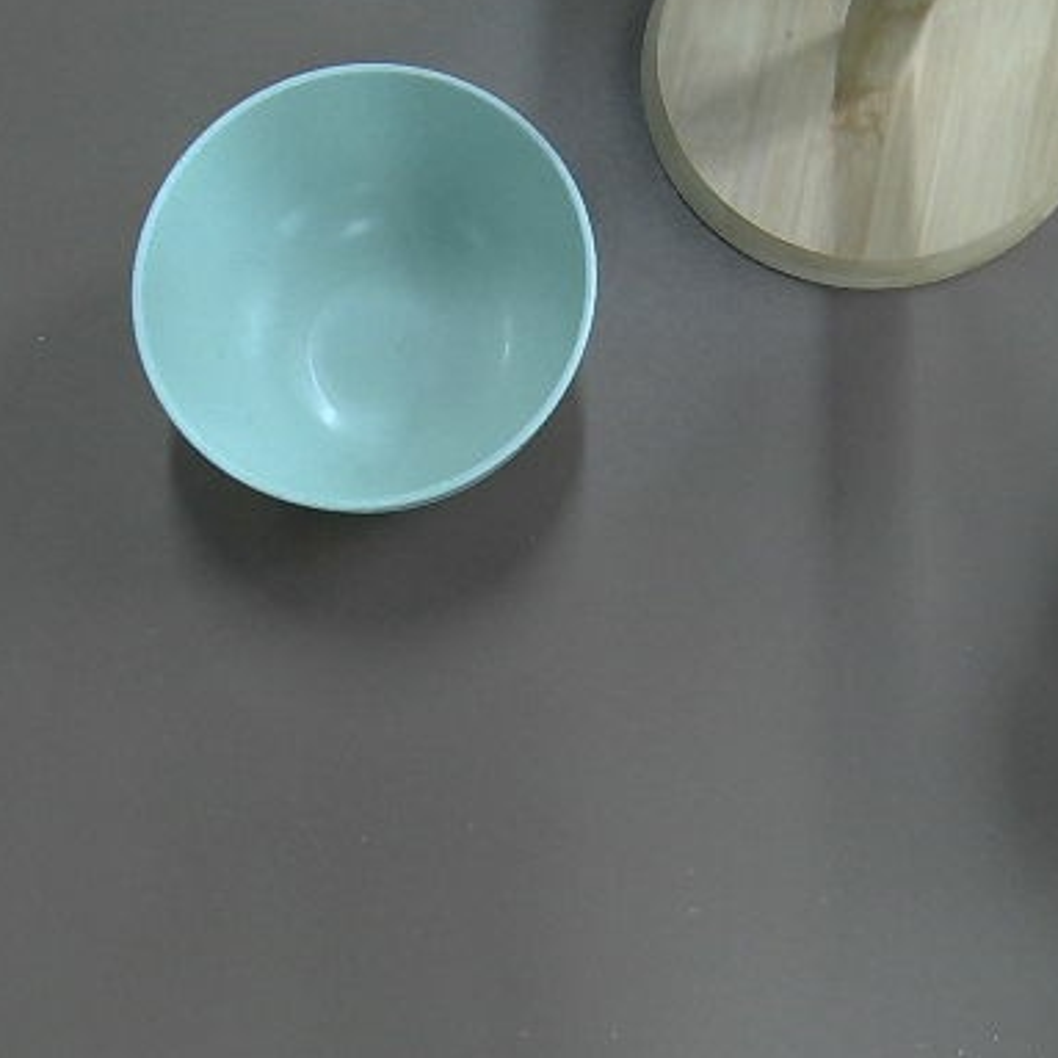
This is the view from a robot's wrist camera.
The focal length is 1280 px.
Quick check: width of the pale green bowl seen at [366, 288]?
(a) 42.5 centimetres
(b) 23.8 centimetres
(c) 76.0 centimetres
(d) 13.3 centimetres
d

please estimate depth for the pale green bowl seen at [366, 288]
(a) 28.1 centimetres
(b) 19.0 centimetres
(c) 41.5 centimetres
c

